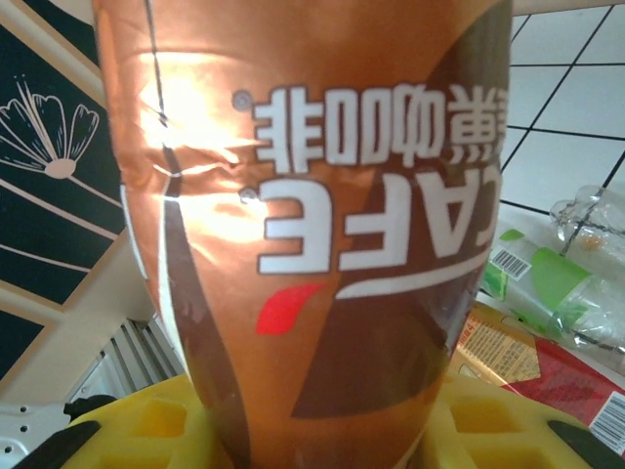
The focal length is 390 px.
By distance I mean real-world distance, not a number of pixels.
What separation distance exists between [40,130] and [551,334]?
2.232 ft

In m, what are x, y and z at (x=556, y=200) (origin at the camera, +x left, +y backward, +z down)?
(-0.243, -0.381, -0.038)

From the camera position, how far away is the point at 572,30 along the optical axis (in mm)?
482

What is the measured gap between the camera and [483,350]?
286 millimetres

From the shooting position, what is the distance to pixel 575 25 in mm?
484

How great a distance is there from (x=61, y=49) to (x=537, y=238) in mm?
663

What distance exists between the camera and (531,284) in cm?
29.7

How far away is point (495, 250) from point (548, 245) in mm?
76

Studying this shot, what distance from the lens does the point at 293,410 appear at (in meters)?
0.05

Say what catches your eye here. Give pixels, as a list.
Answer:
- clear green-labelled bottle [547,274]

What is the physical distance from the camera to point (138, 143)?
4.8cm

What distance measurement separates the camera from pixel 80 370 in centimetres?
70.3

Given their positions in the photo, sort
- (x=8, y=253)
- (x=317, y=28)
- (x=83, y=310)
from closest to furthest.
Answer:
(x=317, y=28), (x=8, y=253), (x=83, y=310)

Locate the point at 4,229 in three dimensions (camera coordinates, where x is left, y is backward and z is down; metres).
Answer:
(0.459, -0.569, -0.014)

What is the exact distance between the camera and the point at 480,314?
0.31m

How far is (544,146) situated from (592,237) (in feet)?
0.42

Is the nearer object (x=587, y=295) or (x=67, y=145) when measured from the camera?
(x=587, y=295)
